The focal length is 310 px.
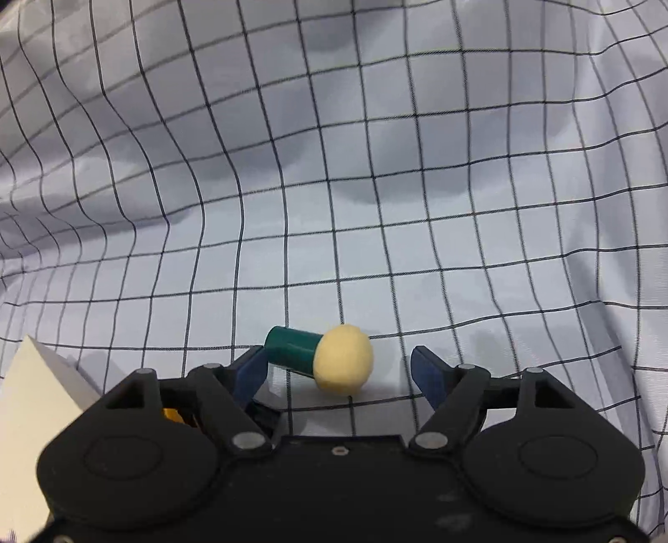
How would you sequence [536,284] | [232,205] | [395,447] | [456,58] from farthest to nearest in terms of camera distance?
[232,205], [536,284], [456,58], [395,447]

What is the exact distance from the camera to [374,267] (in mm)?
211

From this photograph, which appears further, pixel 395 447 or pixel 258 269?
pixel 258 269

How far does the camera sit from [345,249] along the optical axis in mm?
219

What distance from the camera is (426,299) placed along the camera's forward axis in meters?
0.199

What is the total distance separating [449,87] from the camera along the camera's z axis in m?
0.173

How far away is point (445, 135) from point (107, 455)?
9.43 inches

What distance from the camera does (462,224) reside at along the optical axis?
0.223 m

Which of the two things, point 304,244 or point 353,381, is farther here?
point 304,244

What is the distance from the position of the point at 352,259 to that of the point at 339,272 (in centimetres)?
1.3

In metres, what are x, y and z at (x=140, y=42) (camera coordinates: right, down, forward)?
(-0.130, -0.150, 0.126)

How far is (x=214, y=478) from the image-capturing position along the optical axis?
0.147ft

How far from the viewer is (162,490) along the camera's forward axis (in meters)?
0.038

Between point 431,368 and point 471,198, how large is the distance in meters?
0.163

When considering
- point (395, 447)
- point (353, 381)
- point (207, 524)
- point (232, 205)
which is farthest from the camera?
point (232, 205)

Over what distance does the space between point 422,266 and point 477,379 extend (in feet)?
0.439

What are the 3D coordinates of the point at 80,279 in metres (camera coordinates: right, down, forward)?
(-0.237, 0.004, 0.207)

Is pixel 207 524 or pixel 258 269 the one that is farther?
pixel 258 269

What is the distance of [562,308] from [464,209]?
0.357 feet

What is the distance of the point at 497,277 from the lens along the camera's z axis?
205mm

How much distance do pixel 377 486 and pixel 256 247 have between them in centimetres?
19.7

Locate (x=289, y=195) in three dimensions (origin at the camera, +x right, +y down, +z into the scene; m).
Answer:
(-0.040, -0.060, 0.229)

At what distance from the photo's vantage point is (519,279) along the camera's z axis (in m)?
0.202
